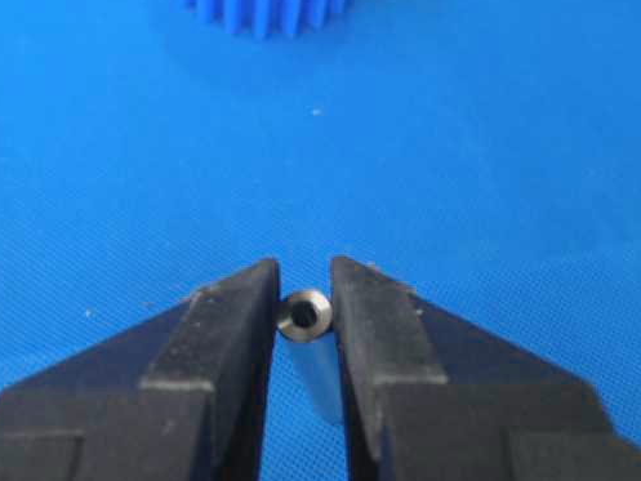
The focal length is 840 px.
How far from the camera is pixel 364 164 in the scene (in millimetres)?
258

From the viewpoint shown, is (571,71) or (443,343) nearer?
(443,343)

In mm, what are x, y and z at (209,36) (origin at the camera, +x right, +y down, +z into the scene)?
(-36, -66, 274)

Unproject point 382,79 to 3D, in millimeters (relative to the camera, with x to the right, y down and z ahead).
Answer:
(20, -53, 275)

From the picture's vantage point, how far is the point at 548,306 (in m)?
0.24

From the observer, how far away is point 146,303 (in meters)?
0.23

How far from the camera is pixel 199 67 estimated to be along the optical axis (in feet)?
0.88

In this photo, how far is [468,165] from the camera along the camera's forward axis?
10.30 inches

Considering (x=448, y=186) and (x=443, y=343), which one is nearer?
(x=443, y=343)

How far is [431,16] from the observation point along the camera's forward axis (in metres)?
0.29

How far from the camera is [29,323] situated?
219 millimetres

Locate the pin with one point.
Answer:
(307,315)

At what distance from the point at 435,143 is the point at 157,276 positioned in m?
0.10

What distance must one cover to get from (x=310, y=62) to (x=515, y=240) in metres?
0.09

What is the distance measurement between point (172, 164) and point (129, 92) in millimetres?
30

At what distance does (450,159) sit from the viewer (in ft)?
0.86

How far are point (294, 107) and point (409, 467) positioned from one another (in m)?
0.20
